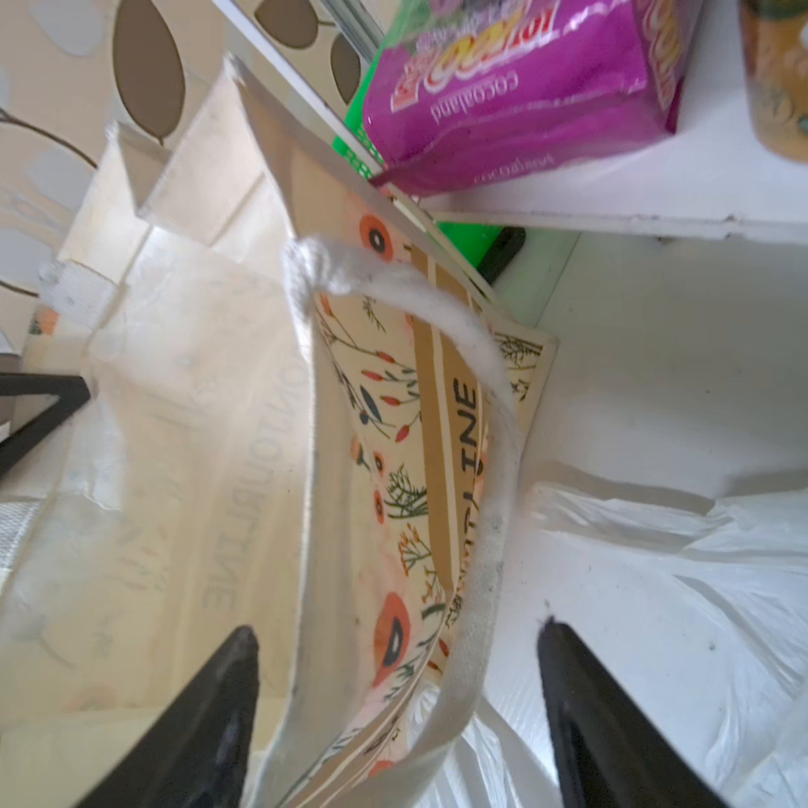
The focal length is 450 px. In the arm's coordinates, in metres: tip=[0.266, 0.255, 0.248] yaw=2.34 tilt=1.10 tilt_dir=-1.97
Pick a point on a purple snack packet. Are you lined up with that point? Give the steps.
Purple snack packet: pixel (512, 88)
Going straight down, the gripper lands at: (652, 648)
Gap right in the picture ≈ 0.039 m (measured parallel to the ground, though from here the point appears left of the landing spot)
Gap up in the picture ≈ 0.183 m
Picture right, in the arm's axes = (cos(yaw), sin(yaw)) = (cos(2.34), sin(2.34)) = (-0.696, 0.718)
Picture up, in the arm's axes = (-sin(yaw), cos(yaw)) = (-0.718, -0.696)
Move = gap right · picture right + gap up · picture up = 0.039 · (-0.696, 0.718) + 0.183 · (-0.718, -0.696) = (-0.159, -0.099) m
New position = tip + move = (0.266, 0.255) + (-0.159, -0.099) = (0.107, 0.156) m
Length of the move = √((-0.159)² + (-0.099)²) = 0.187 m
Lined up (within 0.02 m)? 0.187 ≥ 0.02, so no
